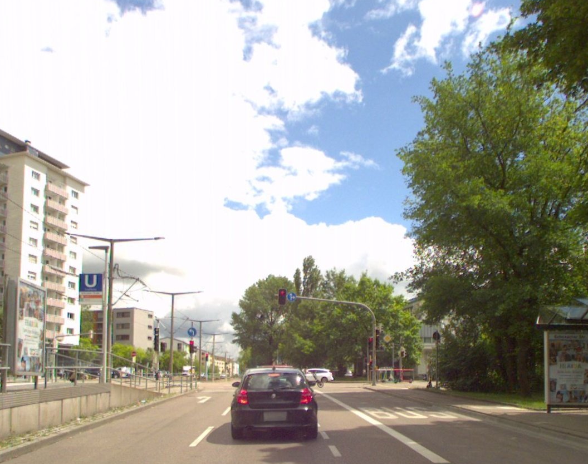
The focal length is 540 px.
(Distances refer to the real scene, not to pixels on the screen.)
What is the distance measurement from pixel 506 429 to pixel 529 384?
10.6 m

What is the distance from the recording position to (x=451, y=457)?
7.90 metres

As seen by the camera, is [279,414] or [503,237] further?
[503,237]

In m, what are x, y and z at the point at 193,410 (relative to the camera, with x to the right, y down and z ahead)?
(-3.27, 5.63, 16.58)

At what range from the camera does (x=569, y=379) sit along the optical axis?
14.5m

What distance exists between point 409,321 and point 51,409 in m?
57.6

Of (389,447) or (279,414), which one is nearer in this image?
(389,447)

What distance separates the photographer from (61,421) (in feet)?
37.7

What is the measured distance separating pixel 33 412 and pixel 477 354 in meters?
21.2

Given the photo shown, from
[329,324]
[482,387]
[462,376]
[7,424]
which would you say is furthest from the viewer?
[329,324]

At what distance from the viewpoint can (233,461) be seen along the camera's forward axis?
302 inches

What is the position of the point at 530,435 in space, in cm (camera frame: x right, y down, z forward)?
(474, 399, 1039)

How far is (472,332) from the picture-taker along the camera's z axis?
2725 centimetres

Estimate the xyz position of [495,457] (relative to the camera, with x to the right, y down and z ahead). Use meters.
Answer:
(3.14, 3.41, 7.95)

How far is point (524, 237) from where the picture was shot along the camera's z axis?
20260 millimetres

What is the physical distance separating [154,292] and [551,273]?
4604 cm

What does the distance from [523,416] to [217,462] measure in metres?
8.35

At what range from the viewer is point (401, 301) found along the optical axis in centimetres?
6370

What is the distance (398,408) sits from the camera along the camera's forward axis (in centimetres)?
1714

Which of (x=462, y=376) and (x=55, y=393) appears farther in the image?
(x=462, y=376)

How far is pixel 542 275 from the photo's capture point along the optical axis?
63.5 feet

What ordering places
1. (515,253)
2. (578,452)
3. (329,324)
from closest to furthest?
1. (578,452)
2. (515,253)
3. (329,324)

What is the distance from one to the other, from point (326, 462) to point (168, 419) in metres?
7.63
